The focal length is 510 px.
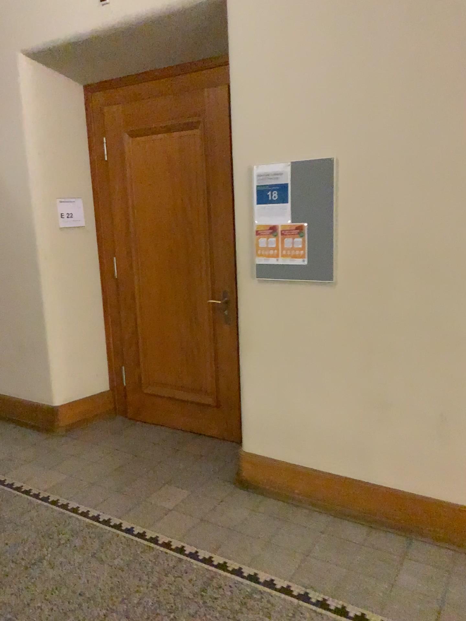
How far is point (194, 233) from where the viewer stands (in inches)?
138

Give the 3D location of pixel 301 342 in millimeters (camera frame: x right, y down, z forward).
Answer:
(361, 201, 2695)

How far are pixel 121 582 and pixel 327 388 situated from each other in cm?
132

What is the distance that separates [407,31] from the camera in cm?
217

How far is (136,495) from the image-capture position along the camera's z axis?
2945 mm

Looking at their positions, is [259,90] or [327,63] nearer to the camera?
[327,63]

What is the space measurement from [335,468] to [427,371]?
0.74 metres

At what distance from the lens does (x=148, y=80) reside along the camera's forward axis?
137 inches

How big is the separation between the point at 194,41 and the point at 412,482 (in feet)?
8.99

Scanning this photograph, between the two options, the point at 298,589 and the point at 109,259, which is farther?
the point at 109,259

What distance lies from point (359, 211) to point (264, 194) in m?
0.50

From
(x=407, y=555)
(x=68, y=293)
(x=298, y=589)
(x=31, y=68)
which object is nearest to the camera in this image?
(x=298, y=589)

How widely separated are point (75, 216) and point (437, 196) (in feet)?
8.60

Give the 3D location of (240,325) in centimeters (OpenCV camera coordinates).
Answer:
(5, 12, 286)

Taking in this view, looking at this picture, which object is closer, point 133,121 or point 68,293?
point 133,121

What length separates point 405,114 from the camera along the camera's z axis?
2229 mm

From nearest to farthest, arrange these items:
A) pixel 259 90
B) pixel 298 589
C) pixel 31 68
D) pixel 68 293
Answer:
pixel 298 589
pixel 259 90
pixel 31 68
pixel 68 293

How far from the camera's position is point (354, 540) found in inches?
97.2

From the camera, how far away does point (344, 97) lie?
2.36 metres

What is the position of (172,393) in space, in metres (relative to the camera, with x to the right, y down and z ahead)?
(-0.45, 0.67, 3.85)

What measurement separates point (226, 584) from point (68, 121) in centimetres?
315

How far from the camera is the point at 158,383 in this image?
3902 mm

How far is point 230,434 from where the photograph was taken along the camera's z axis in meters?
3.62
